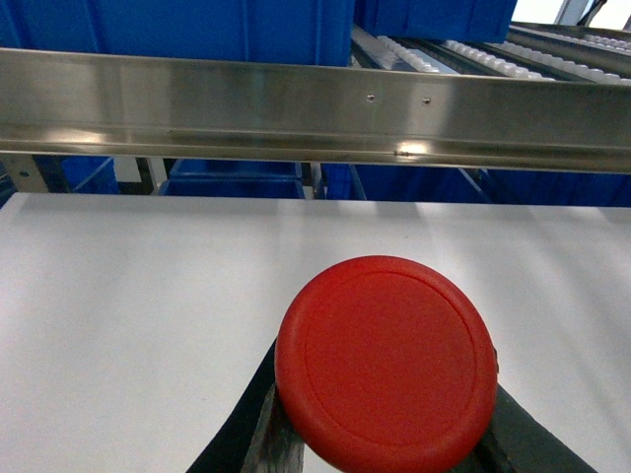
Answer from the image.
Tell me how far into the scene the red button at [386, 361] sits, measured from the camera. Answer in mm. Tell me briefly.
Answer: The distance from the camera to the red button at [386, 361] is 66 mm.
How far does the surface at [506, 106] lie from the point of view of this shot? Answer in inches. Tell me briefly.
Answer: The surface at [506, 106] appears at a camera distance of 15.1 in.
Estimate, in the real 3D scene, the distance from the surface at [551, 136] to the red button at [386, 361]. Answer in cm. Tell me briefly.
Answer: The Euclidean distance from the surface at [551, 136] to the red button at [386, 361] measures 42.7 cm.
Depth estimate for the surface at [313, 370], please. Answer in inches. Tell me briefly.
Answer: In this image, the depth of the surface at [313, 370] is roughly 2.6 in.
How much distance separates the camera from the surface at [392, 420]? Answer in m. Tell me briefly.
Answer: Looking through the camera, the surface at [392, 420] is about 0.062 m away.
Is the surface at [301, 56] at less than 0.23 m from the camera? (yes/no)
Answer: no
